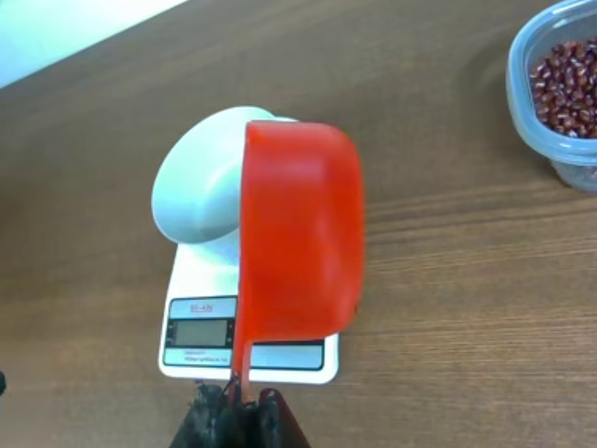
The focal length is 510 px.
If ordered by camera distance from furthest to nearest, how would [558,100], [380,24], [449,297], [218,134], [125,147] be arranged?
[125,147], [380,24], [218,134], [449,297], [558,100]

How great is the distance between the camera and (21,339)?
0.52 metres

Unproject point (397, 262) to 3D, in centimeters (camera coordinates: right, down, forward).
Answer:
(7.0, 2.8, 37.8)

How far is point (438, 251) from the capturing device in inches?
14.54

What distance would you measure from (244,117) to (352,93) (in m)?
0.12

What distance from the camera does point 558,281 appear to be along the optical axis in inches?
12.88

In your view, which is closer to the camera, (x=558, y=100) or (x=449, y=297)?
(x=558, y=100)

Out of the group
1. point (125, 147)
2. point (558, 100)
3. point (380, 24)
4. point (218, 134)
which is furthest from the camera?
point (125, 147)

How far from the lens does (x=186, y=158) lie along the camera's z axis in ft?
1.37

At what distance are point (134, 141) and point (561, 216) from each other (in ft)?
1.48

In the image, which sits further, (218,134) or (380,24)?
(380,24)

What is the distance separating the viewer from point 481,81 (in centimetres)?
42.1

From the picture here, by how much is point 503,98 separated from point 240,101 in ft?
0.85

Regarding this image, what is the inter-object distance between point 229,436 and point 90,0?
776 millimetres

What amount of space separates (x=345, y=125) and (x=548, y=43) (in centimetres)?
17.2

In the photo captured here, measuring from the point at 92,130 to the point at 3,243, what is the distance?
0.18m

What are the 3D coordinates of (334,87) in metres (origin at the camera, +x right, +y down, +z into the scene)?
(0.033, -0.129, 0.490)

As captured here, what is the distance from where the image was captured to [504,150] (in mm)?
384

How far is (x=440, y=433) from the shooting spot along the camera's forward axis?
31.5 cm

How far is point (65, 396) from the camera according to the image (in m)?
0.46

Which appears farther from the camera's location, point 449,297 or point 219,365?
point 219,365

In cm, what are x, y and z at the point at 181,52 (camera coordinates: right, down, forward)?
(-14.9, -21.7, 63.8)

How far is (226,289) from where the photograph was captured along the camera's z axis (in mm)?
405
